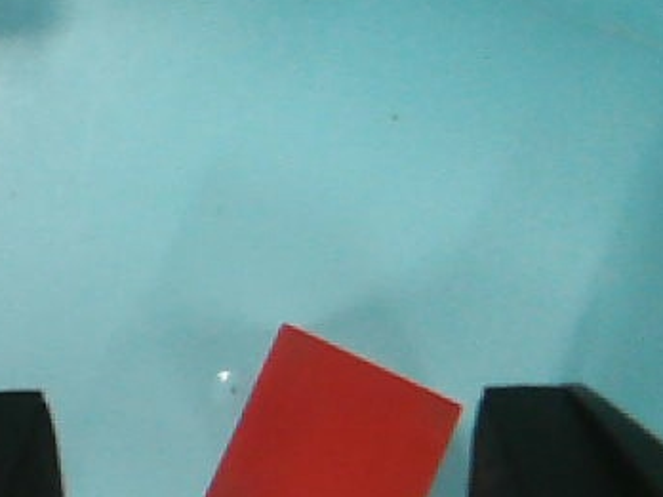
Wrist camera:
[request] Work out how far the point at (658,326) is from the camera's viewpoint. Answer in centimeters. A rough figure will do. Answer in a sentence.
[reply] In camera coordinates, the point at (658,326) has a depth of 22 centimeters.
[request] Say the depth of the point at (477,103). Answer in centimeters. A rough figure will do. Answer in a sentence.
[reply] The z-distance from the camera to the point at (477,103) is 22 centimeters.
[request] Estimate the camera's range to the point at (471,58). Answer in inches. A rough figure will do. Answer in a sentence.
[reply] The point at (471,58) lies at roughly 9 inches from the camera.
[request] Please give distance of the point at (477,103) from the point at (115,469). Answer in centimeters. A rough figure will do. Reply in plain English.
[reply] Straight-line distance, the point at (477,103) to the point at (115,469): 12 centimeters.
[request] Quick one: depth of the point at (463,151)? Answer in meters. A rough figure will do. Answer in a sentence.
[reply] From the viewpoint of this photo, the point at (463,151) is 0.22 meters away.
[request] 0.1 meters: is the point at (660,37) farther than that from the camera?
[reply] yes
